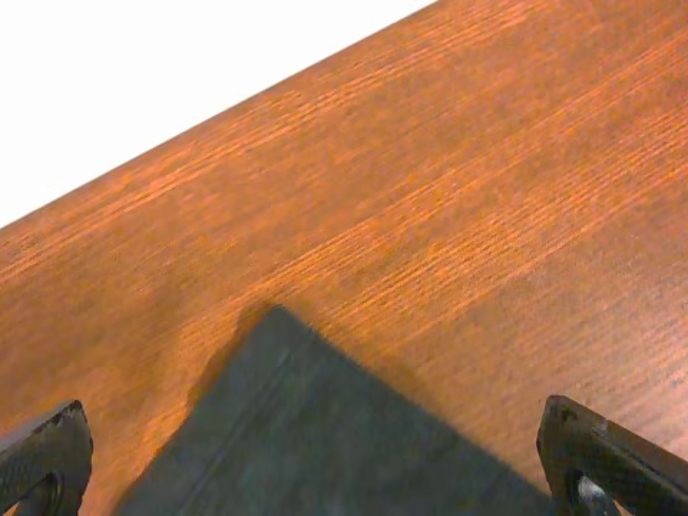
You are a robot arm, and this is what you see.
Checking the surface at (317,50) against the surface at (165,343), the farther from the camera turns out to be the surface at (317,50).
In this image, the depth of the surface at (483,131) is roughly 24.1 cm.
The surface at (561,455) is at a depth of 9.0 cm.
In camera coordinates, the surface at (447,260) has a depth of 22.3 cm.
